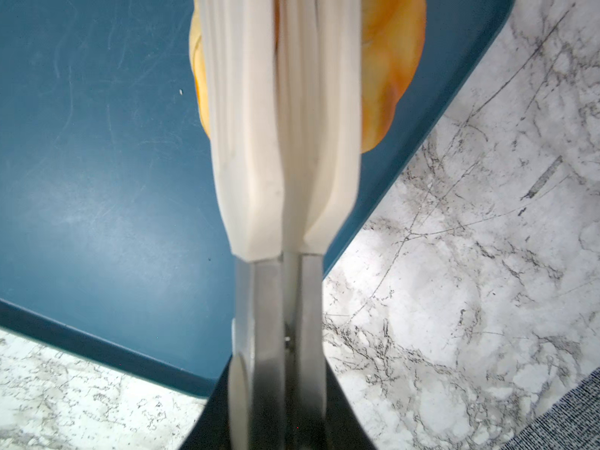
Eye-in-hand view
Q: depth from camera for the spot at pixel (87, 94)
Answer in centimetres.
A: 13.5 centimetres, roughly.
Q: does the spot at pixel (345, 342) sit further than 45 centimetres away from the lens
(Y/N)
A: N.
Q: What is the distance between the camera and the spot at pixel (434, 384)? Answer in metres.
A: Roughly 0.300 metres.
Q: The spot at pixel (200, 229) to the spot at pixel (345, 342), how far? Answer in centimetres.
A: The distance is about 17.1 centimetres.
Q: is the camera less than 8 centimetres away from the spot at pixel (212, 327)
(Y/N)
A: N.
